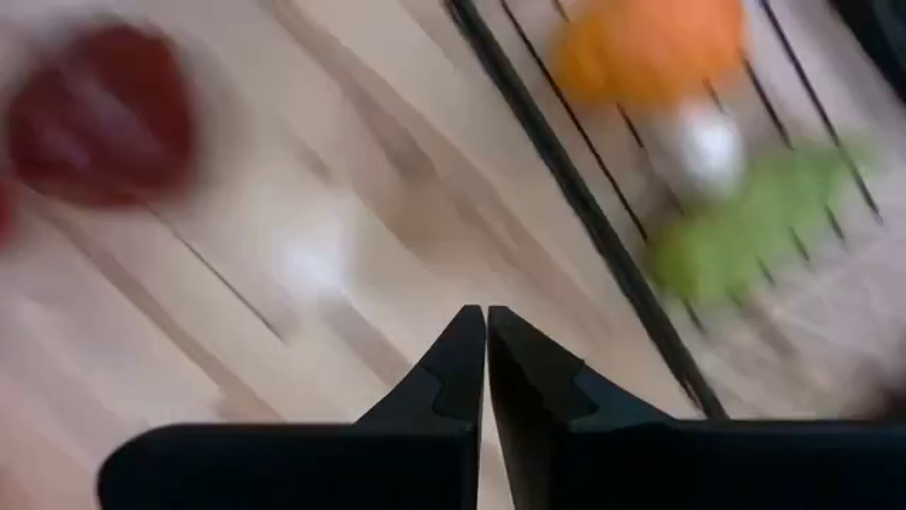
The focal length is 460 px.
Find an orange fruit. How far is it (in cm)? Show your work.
Pixel: (643, 50)
Edge pixels: (555, 55), (742, 55)
Size in pixels = 742 - 555 = 187 px
True size: about 8.3 cm
Distance from the camera = focal length * true size / size in pixels = 460 * 8.3 / 187 = 20.4 cm
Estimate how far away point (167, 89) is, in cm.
19.8
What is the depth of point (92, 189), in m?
0.188
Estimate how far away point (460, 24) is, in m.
0.250
